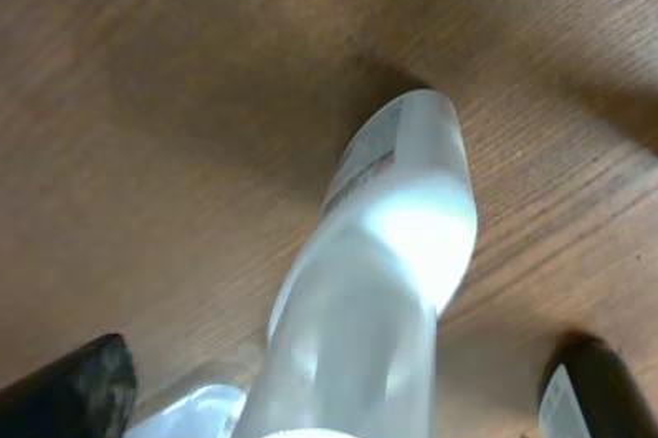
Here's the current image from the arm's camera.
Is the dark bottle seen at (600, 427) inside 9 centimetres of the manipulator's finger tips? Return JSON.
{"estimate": false}
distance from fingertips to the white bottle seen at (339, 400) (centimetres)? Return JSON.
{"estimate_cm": 1.5}
